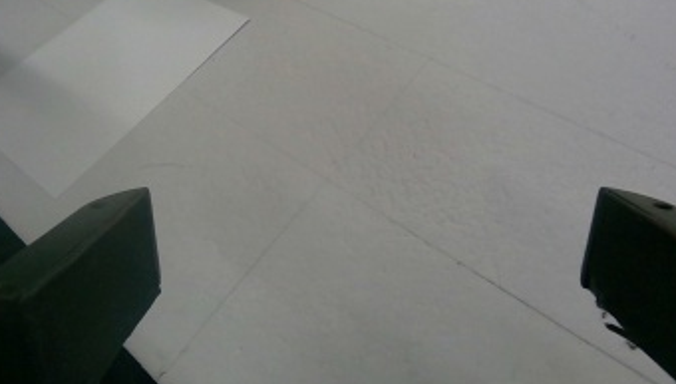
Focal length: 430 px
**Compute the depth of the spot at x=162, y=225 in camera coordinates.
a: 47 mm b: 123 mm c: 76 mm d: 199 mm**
d

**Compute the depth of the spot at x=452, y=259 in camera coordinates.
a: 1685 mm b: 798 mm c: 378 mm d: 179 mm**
d

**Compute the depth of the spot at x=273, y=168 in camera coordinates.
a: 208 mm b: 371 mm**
a

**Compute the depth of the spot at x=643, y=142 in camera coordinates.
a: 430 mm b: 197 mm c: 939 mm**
b

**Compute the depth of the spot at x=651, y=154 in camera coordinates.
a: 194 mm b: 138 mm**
a

